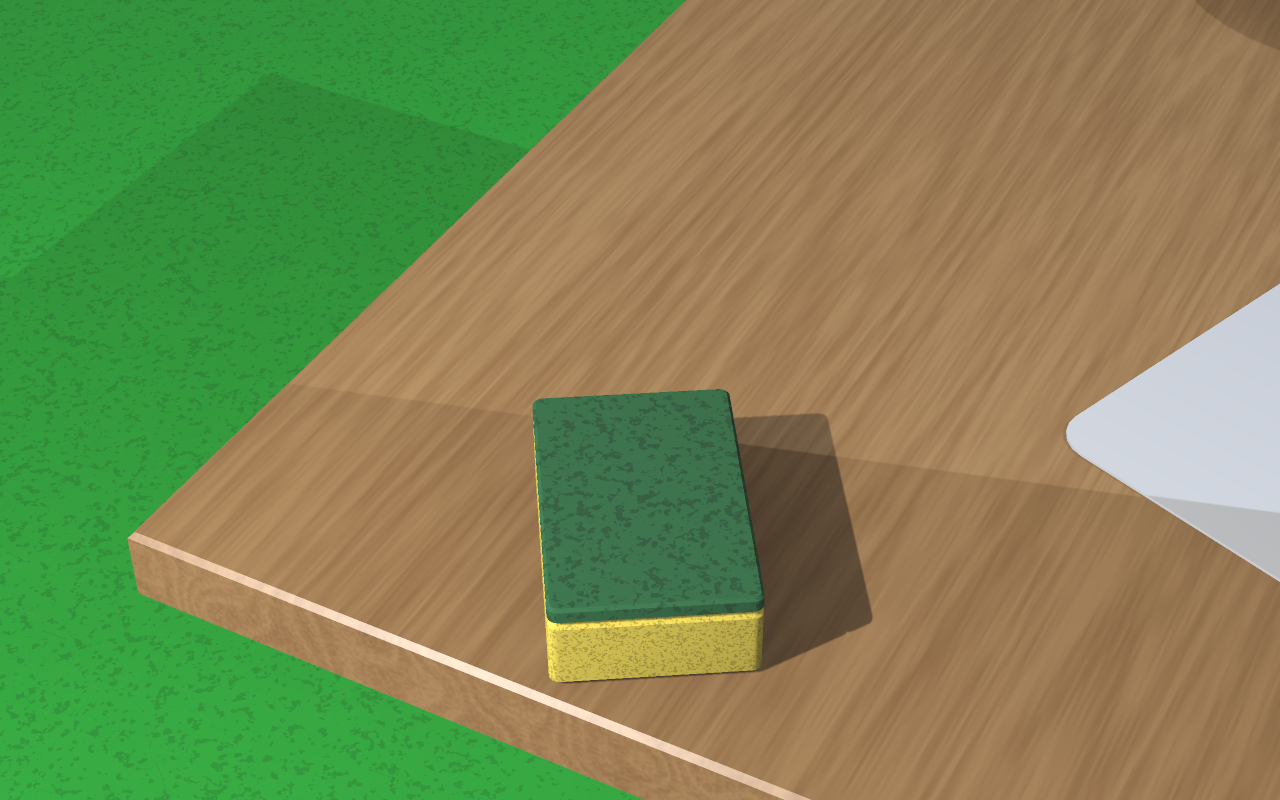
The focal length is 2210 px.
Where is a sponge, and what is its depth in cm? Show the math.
Position in the image: (645, 537)
Edges: (540, 540), (752, 528)
Size in the image = sqrt((752 - 540)^2 + (540 - 528)^2) = 212 px
Real size ≈ 6.4 cm
Depth = focal length * real size / size in the image = 2210 * 6.4 / 212 = 66.7 cm
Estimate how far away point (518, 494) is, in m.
0.733
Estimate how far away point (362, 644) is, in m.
0.691
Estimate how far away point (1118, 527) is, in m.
0.720
